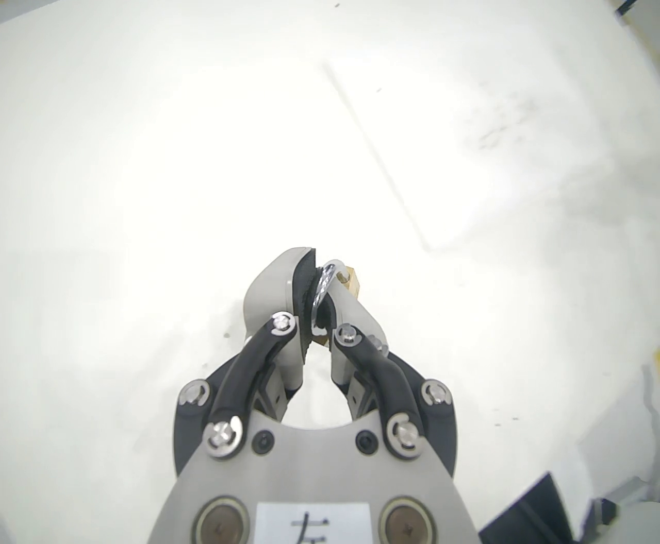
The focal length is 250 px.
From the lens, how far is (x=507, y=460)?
20.3 cm

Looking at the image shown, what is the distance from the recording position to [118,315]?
0.536 ft

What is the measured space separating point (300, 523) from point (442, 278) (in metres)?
0.20

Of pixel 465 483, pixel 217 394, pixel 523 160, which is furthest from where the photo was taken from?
pixel 523 160

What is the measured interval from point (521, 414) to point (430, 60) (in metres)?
0.35

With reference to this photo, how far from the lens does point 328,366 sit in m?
0.18

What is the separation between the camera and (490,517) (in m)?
0.19

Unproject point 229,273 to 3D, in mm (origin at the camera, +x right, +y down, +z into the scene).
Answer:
(-67, 1, 179)

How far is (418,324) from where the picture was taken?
0.660 feet

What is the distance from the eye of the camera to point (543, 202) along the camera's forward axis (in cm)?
23.8

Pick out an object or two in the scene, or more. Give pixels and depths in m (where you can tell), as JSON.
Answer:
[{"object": "lock", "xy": [352, 282]}, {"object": "white worktop", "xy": [154, 154], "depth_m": 0.179}]

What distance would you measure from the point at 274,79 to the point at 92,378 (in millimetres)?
265

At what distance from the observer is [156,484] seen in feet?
0.51

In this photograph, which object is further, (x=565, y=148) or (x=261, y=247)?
(x=565, y=148)

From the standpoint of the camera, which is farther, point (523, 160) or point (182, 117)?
point (523, 160)

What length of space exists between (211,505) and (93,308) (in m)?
0.17

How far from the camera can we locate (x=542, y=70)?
26.4cm

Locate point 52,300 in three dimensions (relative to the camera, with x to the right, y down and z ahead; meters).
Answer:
(-0.184, 0.020, 0.156)
